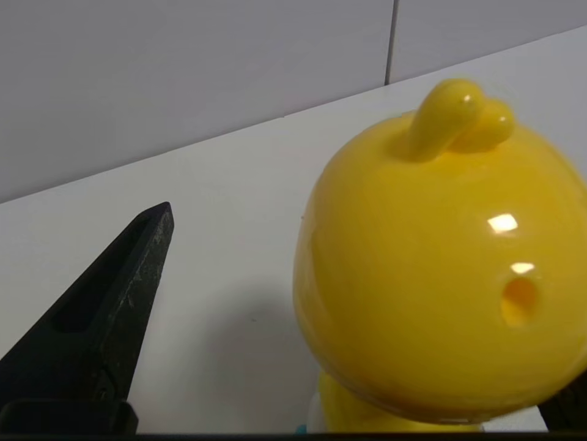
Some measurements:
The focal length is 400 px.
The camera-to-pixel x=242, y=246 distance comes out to 211 millimetres.
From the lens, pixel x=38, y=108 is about 210 millimetres away.
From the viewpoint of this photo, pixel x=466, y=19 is 299 millimetres away.
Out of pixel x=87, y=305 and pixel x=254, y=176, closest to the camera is pixel x=87, y=305.
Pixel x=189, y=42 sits 222 millimetres from the camera.
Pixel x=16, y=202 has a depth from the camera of 232 millimetres.
